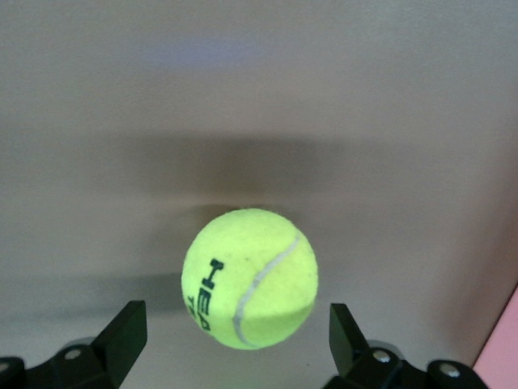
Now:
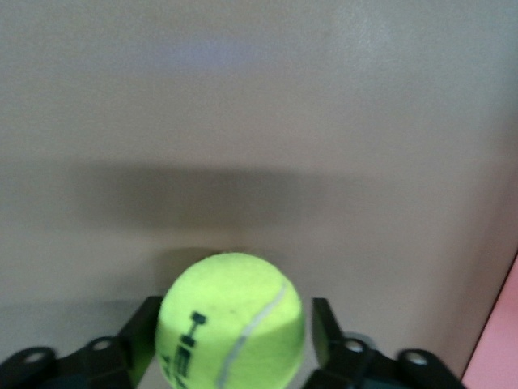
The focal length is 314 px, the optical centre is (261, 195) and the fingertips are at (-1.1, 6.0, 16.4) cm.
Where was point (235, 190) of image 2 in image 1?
[252, 156]
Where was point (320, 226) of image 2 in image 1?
[337, 189]
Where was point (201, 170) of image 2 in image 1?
[218, 138]
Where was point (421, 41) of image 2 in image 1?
out of view
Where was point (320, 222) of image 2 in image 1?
[337, 185]
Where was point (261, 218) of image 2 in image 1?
[279, 182]
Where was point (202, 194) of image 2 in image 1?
[221, 161]
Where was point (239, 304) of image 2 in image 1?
[253, 253]
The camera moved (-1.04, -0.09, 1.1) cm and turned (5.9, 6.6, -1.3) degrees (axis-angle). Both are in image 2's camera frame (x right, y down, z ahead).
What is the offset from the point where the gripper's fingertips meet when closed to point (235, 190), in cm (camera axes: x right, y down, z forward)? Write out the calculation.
Match in image 1: (252, 156)
Lens distortion: small
With the camera's turn undone = (252, 156) rotated by (-5.9, -6.6, 1.3) degrees = (216, 188)
Disparity in x = 216 - 235 = -19 px
Pixels from centre = 216 - 261 = -45 px
Depth = (focal length × move right - pixels from centre × move ahead) / disparity = (314 × (-1.04) - (-45) × 1.1) / (-19) = (-326.56 - (-49.5)) / (-19) = -277.06 / (-19) = 14.6 cm
Right of the camera = (x - centre x) × depth / focal length = (235 - 261) × 14.6 / 314 = -1.2 cm
Down from the camera = (y - centre y) × depth / focal length = (190 - 195) × 14.6 / 314 = -0.2 cm
From the fingertips = (right, down, depth) - fingertips = (-1.2, -0.2, 14.6) - (-1.1, 6.0, 16.4) = (-0.1, -6.2, -1.8) cm
Between the fingers? no
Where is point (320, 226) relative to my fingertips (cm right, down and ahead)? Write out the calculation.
Match in image 1: (337, 189)
Lens distortion: small
With the camera's turn undone = (337, 189) rotated by (-5.9, -6.6, 1.3) degrees = (300, 223)
Disparity in x = 300 - 320 = -20 px
Pixels from centre = 300 - 261 = 39 px
Depth = (focal length × move right - pixels from centre × move ahead) / disparity = (314 × (-1.04) - 39 × 1.1) / (-20) = (-326.56 - 42.9) / (-20) = -369.46 / (-20) = 18.5 cm
Right of the camera = (x - centre x) × depth / focal length = (320 - 261) × 18.5 / 314 = 3.5 cm
Down from the camera = (y - centre y) × depth / focal length = (226 - 195) × 18.5 / 314 = 1.8 cm
From the fingertips = (right, down, depth) - fingertips = (3.5, 1.8, 18.5) - (-1.1, 6.0, 16.4) = (4.6, -4.2, 2.1) cm
Between the fingers? no
